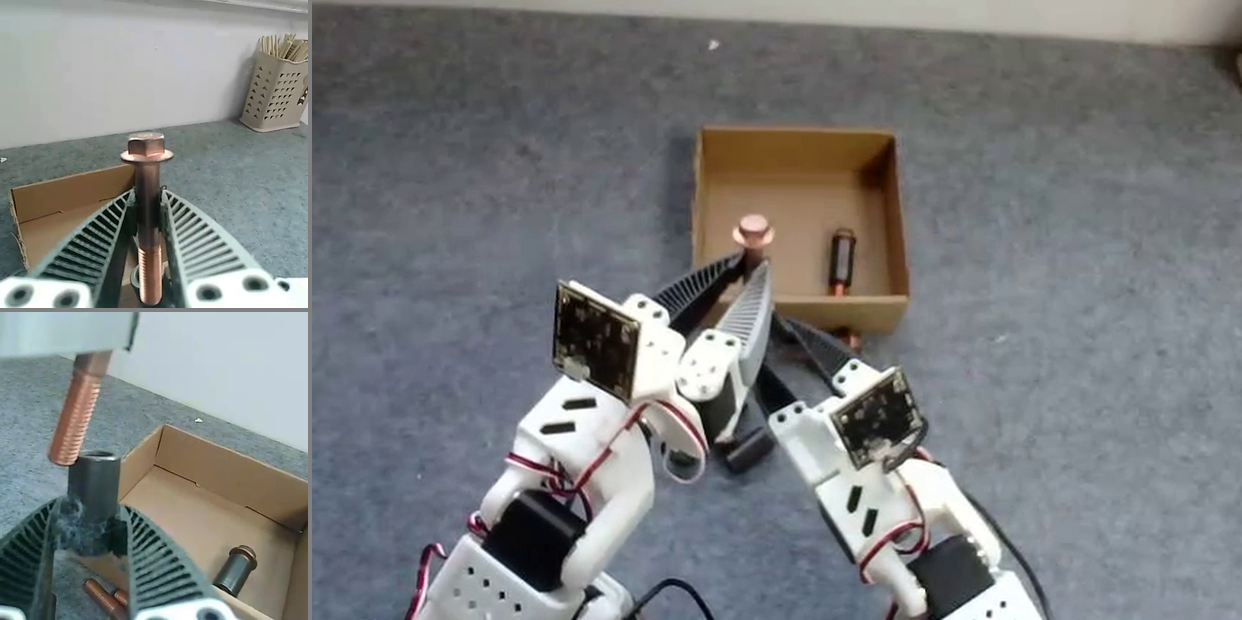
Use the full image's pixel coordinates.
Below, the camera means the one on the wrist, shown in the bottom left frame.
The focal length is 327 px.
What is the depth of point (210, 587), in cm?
8.1
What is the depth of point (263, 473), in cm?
29.5
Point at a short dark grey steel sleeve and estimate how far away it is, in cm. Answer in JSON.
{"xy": [94, 486], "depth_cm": 10.6}
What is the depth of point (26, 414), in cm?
41.5
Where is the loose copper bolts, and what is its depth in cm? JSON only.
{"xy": [101, 595], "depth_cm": 22.0}
